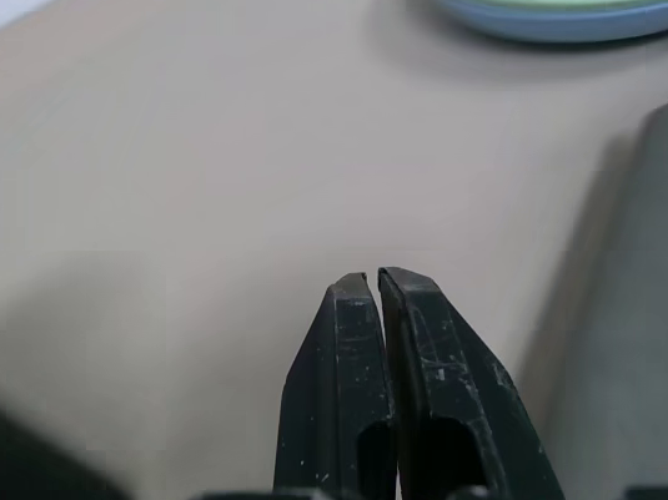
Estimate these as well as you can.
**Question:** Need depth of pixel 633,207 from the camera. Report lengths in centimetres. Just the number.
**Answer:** 17.2

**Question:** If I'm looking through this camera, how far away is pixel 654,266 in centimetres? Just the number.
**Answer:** 15.7

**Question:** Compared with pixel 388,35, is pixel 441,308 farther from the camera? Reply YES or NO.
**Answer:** NO

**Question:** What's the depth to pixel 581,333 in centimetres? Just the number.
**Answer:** 15.0

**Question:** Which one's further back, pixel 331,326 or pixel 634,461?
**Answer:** pixel 634,461

